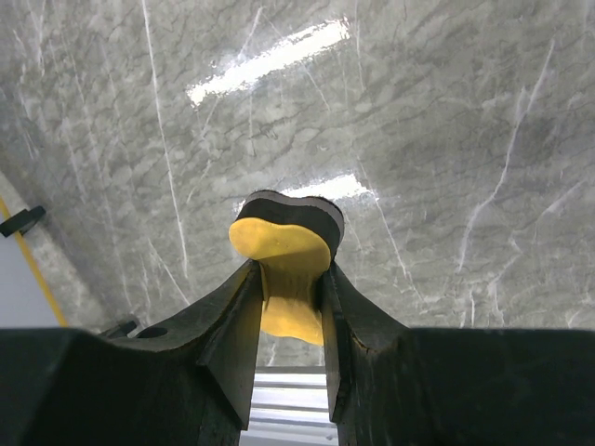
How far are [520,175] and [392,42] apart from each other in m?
0.10

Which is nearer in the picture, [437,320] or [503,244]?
[503,244]

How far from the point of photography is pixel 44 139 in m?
0.32

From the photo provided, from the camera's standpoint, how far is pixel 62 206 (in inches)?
13.73

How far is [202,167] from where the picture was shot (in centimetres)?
27.0

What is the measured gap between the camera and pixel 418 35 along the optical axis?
0.610 feet

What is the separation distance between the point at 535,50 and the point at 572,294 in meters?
0.14

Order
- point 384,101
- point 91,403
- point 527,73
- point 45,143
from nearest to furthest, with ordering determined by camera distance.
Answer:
1. point 91,403
2. point 527,73
3. point 384,101
4. point 45,143

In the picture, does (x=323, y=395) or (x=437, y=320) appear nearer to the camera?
(x=437, y=320)

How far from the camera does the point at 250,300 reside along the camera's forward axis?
11.0cm

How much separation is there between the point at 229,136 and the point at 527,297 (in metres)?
0.22

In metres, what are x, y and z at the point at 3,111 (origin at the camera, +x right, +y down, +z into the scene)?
(-0.270, -0.098, 0.323)

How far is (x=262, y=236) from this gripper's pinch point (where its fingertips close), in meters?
0.03

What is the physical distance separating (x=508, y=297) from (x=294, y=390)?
0.686ft

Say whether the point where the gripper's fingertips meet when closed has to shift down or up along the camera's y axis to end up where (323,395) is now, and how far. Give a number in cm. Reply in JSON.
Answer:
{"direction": "down", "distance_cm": 13.9}

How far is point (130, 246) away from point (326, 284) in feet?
0.92

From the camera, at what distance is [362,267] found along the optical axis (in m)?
0.26

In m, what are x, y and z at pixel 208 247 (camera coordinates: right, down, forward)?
(-0.080, 0.022, 0.302)

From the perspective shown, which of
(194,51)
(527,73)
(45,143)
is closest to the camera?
(527,73)

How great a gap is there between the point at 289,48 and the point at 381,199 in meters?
0.11

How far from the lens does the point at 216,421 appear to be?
7.3cm

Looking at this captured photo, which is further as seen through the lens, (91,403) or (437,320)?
(437,320)

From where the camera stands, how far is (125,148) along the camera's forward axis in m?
0.29

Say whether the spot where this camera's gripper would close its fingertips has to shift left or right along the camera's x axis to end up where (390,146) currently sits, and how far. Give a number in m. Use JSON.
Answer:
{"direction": "right", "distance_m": 0.056}

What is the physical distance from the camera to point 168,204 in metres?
0.30

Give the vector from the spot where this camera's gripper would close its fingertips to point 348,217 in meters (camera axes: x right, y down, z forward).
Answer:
(0.034, -0.021, 0.095)

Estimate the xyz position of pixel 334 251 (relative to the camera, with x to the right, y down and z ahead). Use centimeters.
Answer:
(1.0, 1.0, 12.4)
